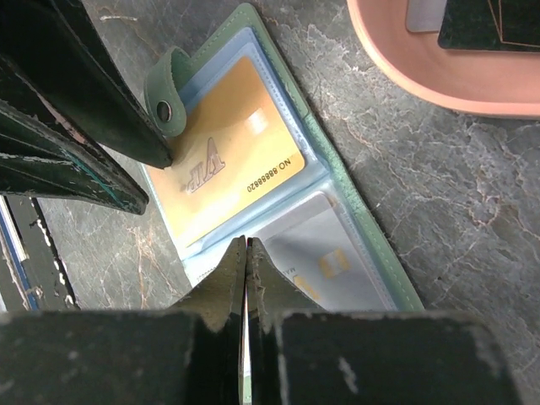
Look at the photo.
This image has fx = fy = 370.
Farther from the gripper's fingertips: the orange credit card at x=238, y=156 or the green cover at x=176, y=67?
The green cover

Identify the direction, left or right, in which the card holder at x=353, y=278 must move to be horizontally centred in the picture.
Left

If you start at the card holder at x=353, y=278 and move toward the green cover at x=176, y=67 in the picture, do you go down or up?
Up

